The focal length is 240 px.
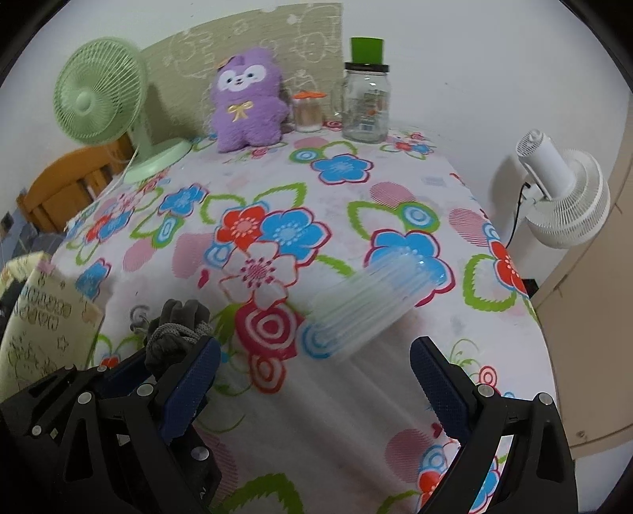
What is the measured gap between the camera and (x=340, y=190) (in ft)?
0.881

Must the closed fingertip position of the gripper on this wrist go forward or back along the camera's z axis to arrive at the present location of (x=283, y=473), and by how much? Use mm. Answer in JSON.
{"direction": "back", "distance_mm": 24}

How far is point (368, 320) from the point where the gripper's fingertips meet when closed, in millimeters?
53

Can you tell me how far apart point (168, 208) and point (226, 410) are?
266 millimetres

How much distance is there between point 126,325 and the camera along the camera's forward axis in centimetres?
17.1

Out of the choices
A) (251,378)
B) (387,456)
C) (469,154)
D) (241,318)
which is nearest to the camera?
(387,456)

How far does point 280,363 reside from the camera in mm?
151

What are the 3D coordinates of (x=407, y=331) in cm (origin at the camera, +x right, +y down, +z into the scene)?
(6.5, 4.3, 15.9)

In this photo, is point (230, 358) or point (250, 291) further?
point (250, 291)

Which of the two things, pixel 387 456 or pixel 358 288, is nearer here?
pixel 387 456

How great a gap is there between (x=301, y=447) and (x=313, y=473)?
0.019 meters

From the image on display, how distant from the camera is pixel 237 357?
0.506ft

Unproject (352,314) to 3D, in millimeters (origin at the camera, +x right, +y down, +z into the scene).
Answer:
(27, 31, 171)

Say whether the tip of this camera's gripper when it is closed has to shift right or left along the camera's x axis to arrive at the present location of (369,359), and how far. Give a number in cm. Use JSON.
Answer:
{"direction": "right", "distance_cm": 3.4}

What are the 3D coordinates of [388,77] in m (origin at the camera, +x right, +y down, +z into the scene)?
(0.152, -0.398, 0.366)

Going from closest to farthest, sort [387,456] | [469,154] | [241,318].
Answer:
[387,456]
[241,318]
[469,154]

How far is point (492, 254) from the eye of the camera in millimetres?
199

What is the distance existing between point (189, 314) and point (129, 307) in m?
0.115

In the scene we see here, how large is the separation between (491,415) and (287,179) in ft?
0.999

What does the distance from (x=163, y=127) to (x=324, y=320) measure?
0.611 metres

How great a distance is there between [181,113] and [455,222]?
59.5 cm

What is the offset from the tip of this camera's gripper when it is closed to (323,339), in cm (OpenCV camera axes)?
(0.5, 0.9, 3.1)

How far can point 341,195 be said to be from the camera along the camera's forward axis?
26.3 centimetres

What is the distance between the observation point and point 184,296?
0.188 m

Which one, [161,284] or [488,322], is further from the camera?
[161,284]

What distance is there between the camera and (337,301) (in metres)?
0.178

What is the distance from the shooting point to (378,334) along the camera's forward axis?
160 millimetres
